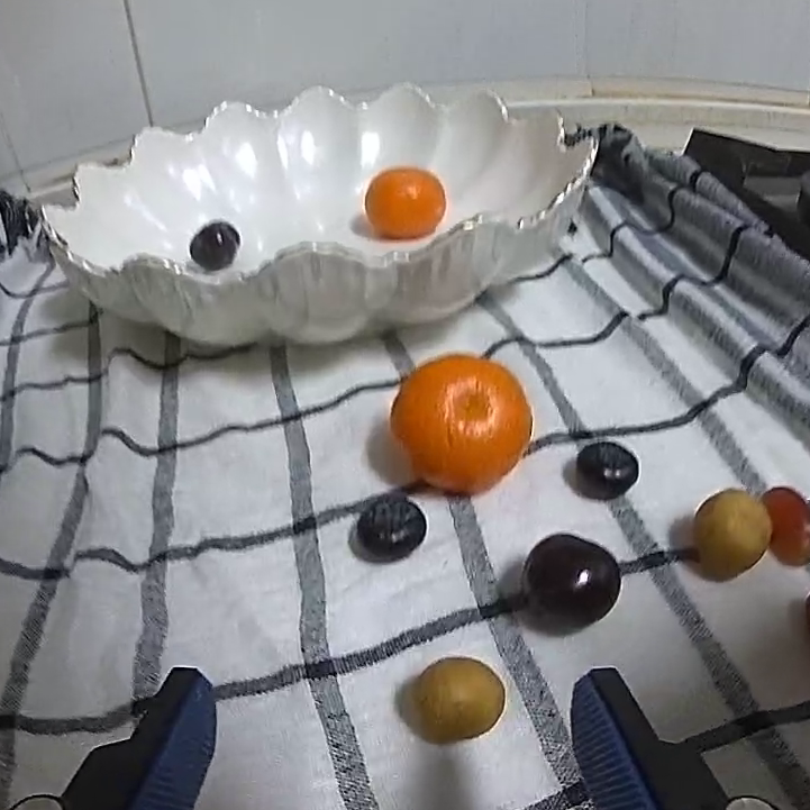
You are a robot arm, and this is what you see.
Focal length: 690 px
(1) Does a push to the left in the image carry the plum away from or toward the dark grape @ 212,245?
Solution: Toward.
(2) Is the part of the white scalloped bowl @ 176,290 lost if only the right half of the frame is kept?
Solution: Yes.
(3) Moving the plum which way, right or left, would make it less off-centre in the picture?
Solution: Left.
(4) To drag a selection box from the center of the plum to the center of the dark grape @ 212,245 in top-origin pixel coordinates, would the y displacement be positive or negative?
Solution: Negative.
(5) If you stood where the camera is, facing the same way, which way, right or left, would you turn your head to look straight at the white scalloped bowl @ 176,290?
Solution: Left.
